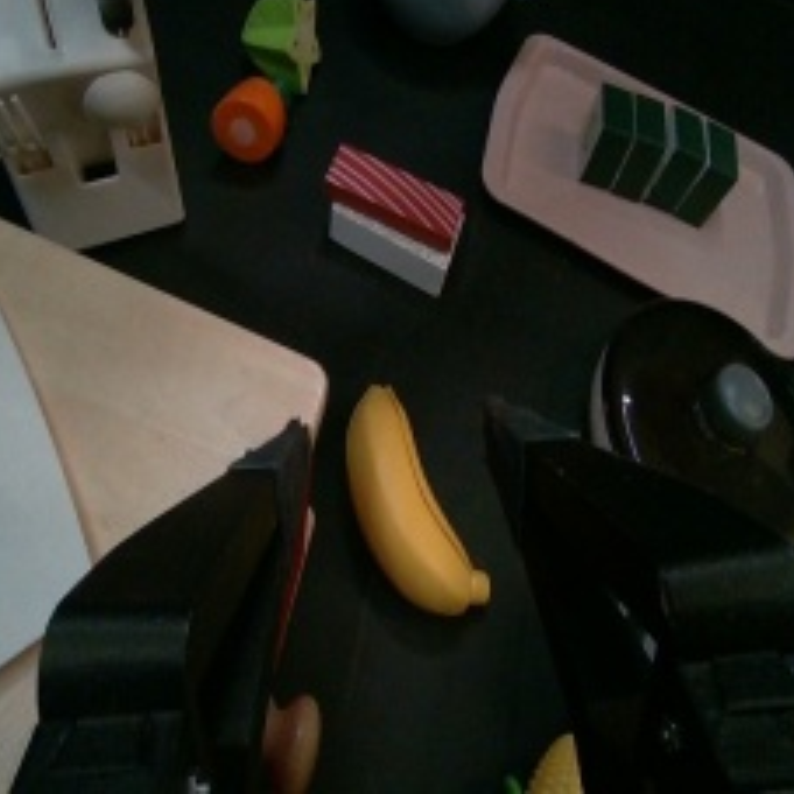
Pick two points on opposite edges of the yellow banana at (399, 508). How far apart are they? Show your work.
Real size ~ 3.2 cm
Endpoints: (363, 527), (431, 493)
Size in pixels = sqrt((431 - 363)**2 + (527 - 493)**2) = 76 px
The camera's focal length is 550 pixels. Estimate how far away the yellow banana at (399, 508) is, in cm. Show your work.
Distance = focal length * real size / size in pixels = 550 * 3.2 / 76 = 23.2 cm
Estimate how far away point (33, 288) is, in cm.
15.7
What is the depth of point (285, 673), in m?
0.234
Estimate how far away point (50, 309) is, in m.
0.155
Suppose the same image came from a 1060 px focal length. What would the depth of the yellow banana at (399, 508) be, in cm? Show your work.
Distance = focal length * real size / size in pixels = 1060 * 3.2 / 76 = 44.6 cm
